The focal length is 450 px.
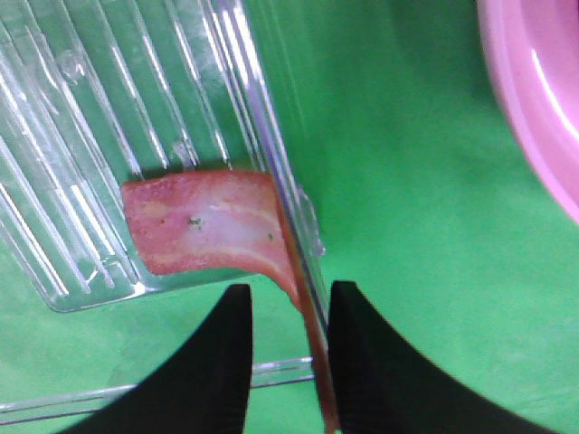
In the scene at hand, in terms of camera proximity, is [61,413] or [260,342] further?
[61,413]

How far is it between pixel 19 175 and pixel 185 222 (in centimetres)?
6.4

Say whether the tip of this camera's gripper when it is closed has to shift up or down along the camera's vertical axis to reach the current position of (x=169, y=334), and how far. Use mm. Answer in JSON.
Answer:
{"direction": "down", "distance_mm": 29}

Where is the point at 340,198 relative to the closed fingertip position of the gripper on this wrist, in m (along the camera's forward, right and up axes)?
(0.043, 0.020, 0.031)

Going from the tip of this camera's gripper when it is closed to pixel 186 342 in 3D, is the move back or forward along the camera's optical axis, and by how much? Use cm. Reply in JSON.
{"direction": "back", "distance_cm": 3.3}

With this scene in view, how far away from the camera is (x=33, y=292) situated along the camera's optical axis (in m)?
0.192

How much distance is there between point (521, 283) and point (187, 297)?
13.5cm

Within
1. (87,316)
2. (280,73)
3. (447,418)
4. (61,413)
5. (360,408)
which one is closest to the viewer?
(447,418)

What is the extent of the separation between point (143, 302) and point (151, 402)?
13.2 cm

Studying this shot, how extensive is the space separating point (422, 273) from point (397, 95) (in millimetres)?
73

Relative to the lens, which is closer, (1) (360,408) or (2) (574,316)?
(1) (360,408)

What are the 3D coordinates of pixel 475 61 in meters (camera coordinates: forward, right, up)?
(0.140, 0.058, 0.042)

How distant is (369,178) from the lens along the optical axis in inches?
6.29

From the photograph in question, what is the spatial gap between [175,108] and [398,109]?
7.4 cm

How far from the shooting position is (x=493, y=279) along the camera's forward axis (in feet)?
0.579

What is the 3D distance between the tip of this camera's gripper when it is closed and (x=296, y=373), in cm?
9.7

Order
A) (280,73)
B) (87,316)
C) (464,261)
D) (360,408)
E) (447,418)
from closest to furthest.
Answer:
(447,418) → (360,408) → (280,73) → (464,261) → (87,316)

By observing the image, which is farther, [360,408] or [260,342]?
[260,342]

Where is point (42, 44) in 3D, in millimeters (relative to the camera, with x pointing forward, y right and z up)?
(144, -79, 49)

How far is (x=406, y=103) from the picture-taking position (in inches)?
5.78

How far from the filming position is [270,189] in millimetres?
150

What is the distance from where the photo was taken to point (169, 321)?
196 mm

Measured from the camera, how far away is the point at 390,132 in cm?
15.2

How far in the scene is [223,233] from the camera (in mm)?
167

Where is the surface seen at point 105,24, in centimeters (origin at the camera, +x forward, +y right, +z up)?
(14.0, -5.7, 5.4)

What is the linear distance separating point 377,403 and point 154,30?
0.123 m

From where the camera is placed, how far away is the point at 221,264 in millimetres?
175
